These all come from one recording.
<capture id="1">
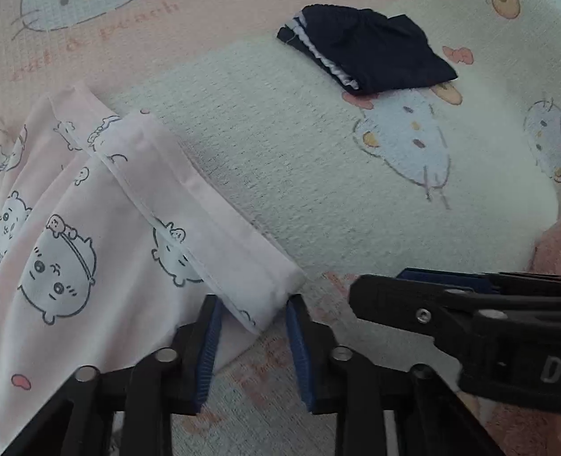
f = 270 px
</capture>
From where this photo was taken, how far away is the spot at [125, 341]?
The depth is 11.2 cm.
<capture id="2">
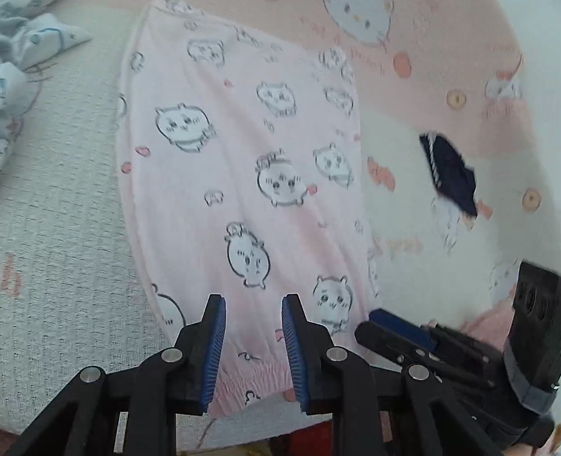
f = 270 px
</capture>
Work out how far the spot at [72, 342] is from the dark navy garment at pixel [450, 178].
~57.8 cm
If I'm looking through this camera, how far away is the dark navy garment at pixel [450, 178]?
Maybe 44.7 cm.
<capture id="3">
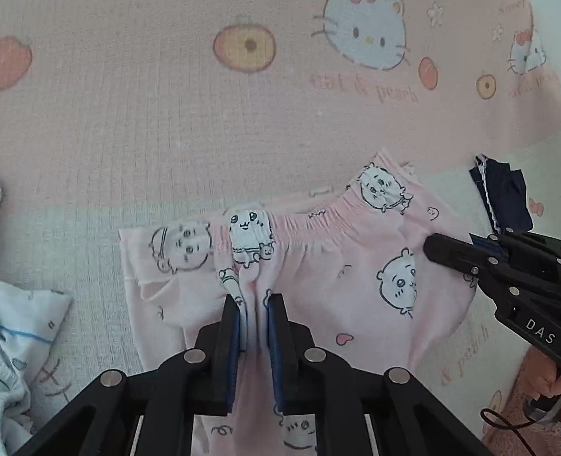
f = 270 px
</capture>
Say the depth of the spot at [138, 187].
20.3 cm.
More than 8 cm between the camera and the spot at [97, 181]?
Yes
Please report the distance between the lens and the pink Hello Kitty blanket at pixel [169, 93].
Somewhere near 22.8 cm.
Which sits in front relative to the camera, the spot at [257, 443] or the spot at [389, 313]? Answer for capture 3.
The spot at [257, 443] is closer to the camera.
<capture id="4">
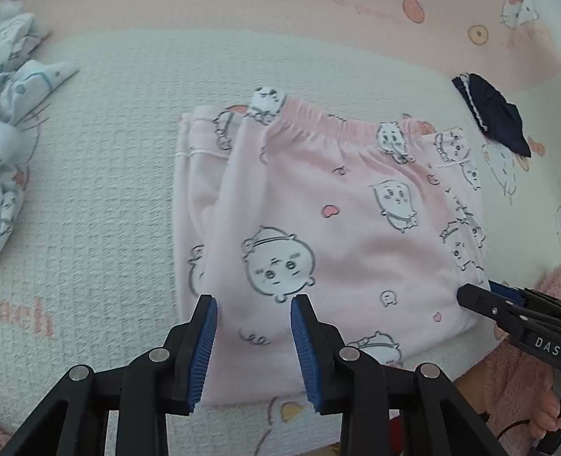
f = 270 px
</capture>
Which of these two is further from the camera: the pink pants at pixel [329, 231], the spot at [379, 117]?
The spot at [379, 117] sits farther back.
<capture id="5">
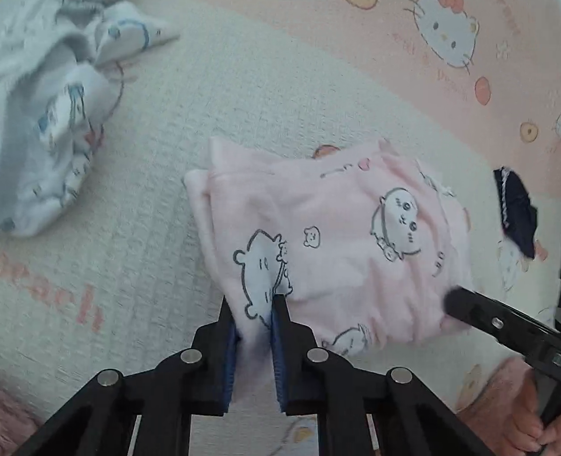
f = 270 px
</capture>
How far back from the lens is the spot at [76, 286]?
About 13.3 cm from the camera.
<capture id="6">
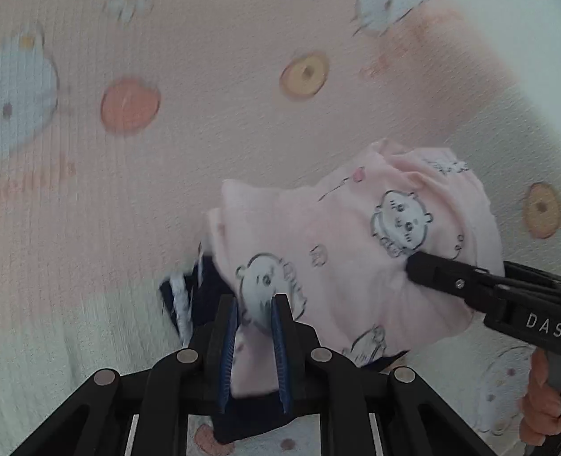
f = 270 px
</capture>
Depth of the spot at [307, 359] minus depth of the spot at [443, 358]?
Estimated -15.4 cm.
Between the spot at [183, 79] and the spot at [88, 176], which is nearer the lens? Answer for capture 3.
the spot at [88, 176]
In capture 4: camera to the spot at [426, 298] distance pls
18.4 cm, roughly.
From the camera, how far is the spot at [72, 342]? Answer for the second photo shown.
Roughly 10.8 cm from the viewpoint.
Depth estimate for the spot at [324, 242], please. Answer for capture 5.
The camera is 14.5 cm from the spot at [324, 242].
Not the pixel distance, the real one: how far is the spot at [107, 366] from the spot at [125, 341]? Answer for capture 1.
approx 1.8 cm
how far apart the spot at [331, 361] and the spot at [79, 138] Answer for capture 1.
Straight line: 18.8 cm.
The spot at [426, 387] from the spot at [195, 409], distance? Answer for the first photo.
Approximately 6.5 cm.
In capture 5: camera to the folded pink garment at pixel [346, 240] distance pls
Depth: 14.9 cm.
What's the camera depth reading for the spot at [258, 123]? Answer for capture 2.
About 22.8 cm.
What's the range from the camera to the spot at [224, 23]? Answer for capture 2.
About 26.0 cm.
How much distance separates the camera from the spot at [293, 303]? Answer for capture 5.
Approximately 12.9 cm.
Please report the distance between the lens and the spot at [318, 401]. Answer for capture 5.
That's 6.3 cm.
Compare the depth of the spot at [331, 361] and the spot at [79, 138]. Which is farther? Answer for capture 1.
The more distant is the spot at [79, 138].
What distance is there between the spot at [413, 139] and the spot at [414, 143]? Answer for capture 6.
Somewhere around 0.6 cm.
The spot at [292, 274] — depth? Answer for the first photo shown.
Maybe 12.7 cm.
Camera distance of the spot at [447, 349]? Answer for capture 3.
The spot at [447, 349] sits about 24.6 cm away.
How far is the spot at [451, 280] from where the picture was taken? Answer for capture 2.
About 35.9 cm.
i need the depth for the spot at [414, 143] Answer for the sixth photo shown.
Its depth is about 33.2 cm.
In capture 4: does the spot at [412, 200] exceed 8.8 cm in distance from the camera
Yes
